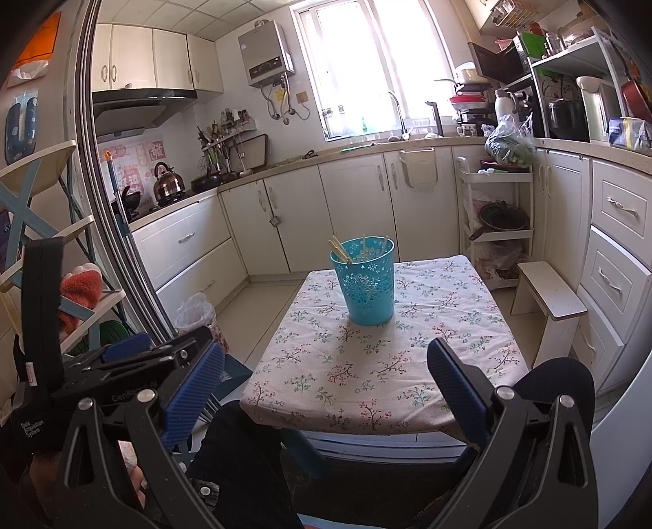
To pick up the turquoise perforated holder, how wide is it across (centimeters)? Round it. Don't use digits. Eleven centimetres.
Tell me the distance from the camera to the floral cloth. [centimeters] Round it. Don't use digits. Forty-one centimetres.
